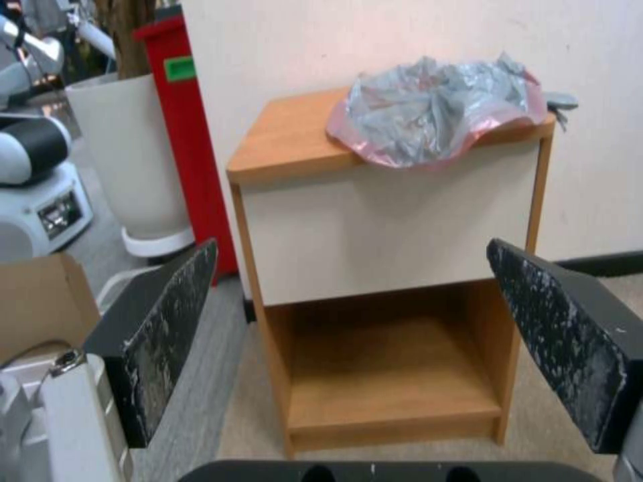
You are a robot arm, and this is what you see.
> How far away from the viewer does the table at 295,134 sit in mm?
Roughly 465 millimetres
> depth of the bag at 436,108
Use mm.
Roughly 389 millimetres
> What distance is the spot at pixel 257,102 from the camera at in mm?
Roughly 702 millimetres
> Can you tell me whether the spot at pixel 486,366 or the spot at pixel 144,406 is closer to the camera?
The spot at pixel 144,406
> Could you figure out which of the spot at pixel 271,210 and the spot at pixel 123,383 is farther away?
The spot at pixel 271,210
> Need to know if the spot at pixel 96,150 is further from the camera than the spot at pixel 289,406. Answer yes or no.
Yes
